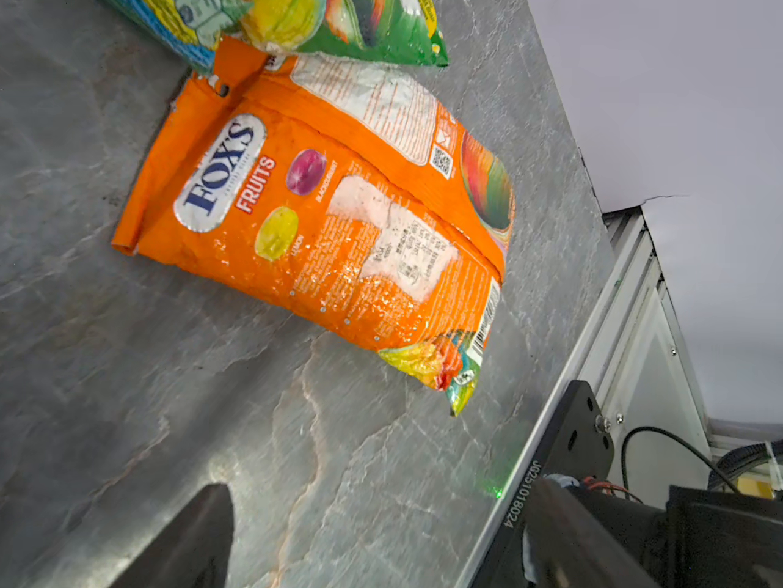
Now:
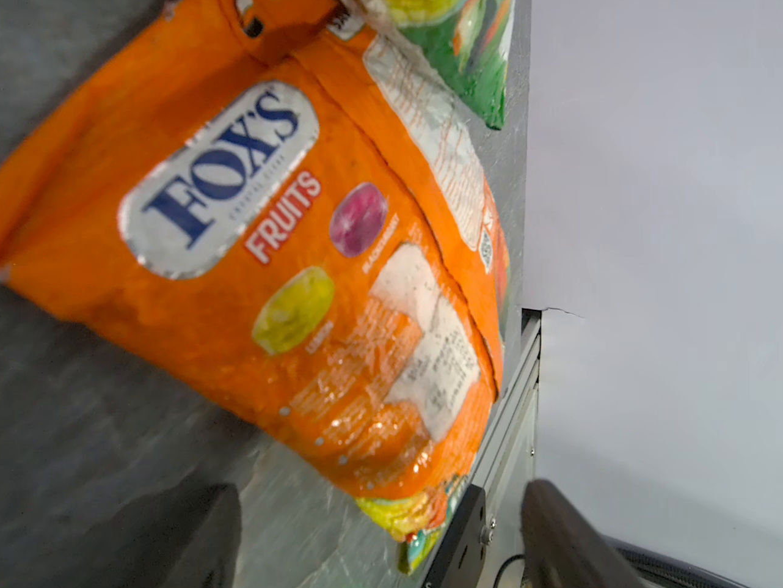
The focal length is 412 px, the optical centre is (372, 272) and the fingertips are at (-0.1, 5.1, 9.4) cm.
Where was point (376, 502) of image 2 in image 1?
[390, 352]
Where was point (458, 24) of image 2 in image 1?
[333, 25]
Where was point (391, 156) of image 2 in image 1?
[322, 126]
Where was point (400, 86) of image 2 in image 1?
[325, 78]
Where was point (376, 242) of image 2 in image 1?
[322, 182]
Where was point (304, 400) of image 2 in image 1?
[301, 284]
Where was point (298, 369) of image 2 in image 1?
[290, 266]
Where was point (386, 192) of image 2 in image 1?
[323, 149]
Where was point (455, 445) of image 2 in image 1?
[445, 306]
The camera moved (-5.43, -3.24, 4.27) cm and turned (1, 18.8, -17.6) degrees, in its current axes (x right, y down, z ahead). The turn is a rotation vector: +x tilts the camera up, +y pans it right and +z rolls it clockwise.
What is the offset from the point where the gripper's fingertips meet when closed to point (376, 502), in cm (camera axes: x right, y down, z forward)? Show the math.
In image 1: (390, 352)
Lens distortion: small
Corrected for the turn = (390, 352) rotated by (-1, -18.8, 17.6) degrees = (225, 344)
Shift in y = 344 − 502 = -158 px
Pixels from centre = 344 − 272 = 72 px
Depth = (focal length × move down − pixels from centre × move ahead) / shift = (412 × (-3.24) − 72 × 4.27) / (-158) = (-1334.88 − 307.44) / (-158) = -1642.32 / (-158) = 10.4 cm
Right of the camera ≈ 0.1 cm
Down from the camera ≈ 5.4 cm
From the fingertips = (right, down, depth) − fingertips = (0.1, 5.4, 10.4) − (-0.1, 5.1, 9.4) = (0.2, 0.3, 1.0) cm
Between the fingers? maybe
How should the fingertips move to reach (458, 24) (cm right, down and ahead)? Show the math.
In image 1: (333, 25)
Lens distortion: small
Corrected for the turn = (333, 25) rotated by (-1, -18.8, 17.6) degrees = (274, 0)
Shift in x = 274 − 458 = -184 px
Pixels from centre = 274 − 372 = -98 px
Depth = (focal length × move right − pixels from centre × move ahead) / shift = (412 × (-5.43) − (-98) × 4.27) / (-184) = (-2237.16 − (-418.46)) / (-184) = -1818.7 / (-184) = 9.9 cm
Right of the camera ≈ 2.1 cm
Down from the camera ≈ -5.6 cm
From the fingertips = (right, down, depth) − fingertips = (2.1, -5.6, 9.9) − (-0.1, 5.1, 9.4) = (2.2, -10.7, 0.5) cm
Between the fingers? no
